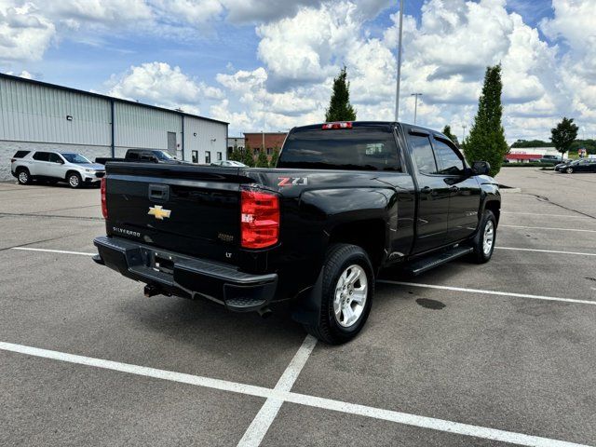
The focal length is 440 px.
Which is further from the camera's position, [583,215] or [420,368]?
[583,215]

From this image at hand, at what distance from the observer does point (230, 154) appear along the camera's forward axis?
63.1 meters

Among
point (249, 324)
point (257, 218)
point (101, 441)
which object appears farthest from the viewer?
point (249, 324)

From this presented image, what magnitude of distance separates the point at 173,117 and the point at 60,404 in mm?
40566

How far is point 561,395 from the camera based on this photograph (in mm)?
2996

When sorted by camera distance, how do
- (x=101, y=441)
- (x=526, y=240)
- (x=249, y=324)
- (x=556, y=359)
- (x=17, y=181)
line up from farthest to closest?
(x=17, y=181), (x=526, y=240), (x=249, y=324), (x=556, y=359), (x=101, y=441)

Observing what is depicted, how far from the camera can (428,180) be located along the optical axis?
15.9 ft

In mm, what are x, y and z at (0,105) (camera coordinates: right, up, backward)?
(-16011, 6339, -23797)

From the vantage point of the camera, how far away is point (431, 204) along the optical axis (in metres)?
4.89

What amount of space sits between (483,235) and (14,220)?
1010cm

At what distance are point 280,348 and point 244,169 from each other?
1.56 meters

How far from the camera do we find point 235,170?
120 inches

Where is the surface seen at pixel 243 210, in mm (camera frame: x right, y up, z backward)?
(-366, 84, -2969)

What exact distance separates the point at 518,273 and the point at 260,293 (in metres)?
4.73

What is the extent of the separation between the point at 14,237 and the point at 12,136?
2048cm

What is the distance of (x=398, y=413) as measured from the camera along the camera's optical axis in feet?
9.06

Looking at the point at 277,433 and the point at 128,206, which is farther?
the point at 128,206

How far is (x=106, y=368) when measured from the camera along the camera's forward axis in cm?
327

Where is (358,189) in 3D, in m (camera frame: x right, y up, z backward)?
(0.51, 0.29, -3.76)

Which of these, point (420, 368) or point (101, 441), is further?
point (420, 368)

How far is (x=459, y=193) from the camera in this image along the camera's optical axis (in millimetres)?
5617

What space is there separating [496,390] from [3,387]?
336 cm

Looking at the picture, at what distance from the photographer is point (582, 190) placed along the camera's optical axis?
956 inches
